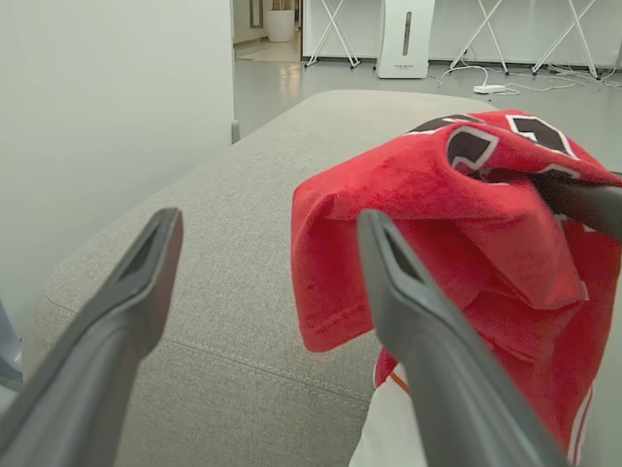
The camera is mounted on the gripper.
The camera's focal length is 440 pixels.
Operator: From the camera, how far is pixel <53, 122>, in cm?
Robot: 67.0cm.
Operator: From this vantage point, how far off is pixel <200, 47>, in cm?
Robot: 107.1cm.
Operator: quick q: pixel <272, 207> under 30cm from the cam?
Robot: No.
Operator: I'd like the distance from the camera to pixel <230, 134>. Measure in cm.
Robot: 131.8cm.
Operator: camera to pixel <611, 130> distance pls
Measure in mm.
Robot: 1980mm.
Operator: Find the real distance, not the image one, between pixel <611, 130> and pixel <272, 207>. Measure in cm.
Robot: 202.0cm.
